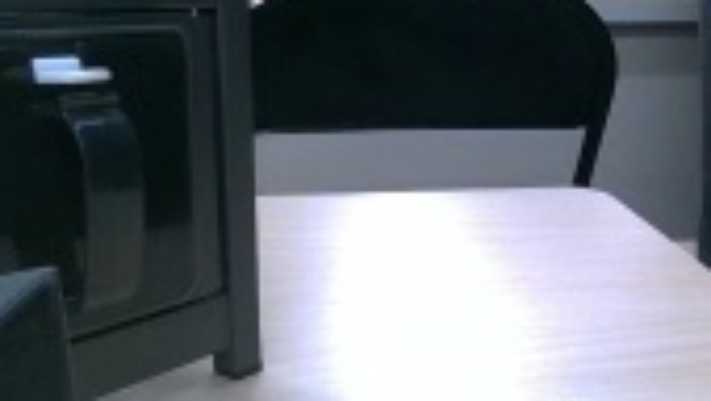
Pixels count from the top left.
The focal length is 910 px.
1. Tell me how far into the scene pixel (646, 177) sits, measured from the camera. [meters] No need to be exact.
1.78 meters
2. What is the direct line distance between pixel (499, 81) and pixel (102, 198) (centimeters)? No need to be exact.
70 centimeters
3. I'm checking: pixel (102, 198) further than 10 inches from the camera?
No
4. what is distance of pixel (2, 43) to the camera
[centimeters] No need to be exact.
14 centimeters
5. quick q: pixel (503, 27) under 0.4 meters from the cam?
No
